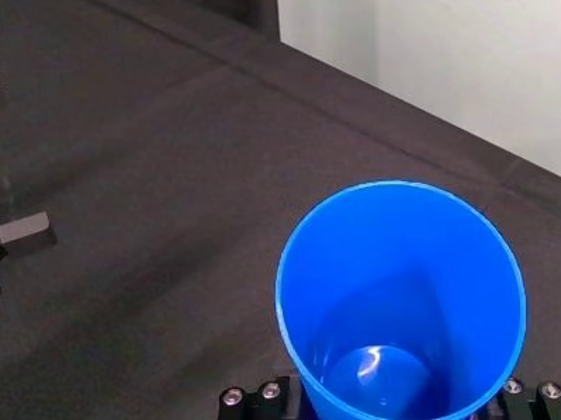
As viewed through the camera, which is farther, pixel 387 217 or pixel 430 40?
pixel 430 40

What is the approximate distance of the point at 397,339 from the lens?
194mm

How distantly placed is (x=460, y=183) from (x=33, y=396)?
280 mm

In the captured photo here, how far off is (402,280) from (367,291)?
0.041ft

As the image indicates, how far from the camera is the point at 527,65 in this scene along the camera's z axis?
62.2cm

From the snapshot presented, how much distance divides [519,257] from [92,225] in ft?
0.889

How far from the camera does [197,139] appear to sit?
423mm

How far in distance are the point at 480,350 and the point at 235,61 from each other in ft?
1.274

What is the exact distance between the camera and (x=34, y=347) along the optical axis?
0.318m

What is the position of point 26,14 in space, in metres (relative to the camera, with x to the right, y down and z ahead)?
(-0.251, -0.196, 0.571)

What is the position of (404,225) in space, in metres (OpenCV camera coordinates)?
(0.037, 0.005, 0.165)

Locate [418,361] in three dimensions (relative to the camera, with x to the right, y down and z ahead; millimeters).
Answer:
(48, 53, 192)

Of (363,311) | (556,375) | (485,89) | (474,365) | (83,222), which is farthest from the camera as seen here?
(485,89)

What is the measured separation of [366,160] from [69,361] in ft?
0.730

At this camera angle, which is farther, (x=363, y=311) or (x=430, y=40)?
(x=430, y=40)

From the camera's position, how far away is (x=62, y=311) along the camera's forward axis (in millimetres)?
332

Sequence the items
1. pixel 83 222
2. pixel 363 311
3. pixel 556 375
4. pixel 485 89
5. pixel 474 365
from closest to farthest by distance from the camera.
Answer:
pixel 474 365 → pixel 363 311 → pixel 556 375 → pixel 83 222 → pixel 485 89

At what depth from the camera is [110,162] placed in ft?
1.358

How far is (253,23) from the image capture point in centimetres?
71.6

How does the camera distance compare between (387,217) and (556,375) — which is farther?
(556,375)

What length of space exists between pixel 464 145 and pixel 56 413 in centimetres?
30.4

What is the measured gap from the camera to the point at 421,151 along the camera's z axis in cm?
39.7

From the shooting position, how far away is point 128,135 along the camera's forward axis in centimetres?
43.2
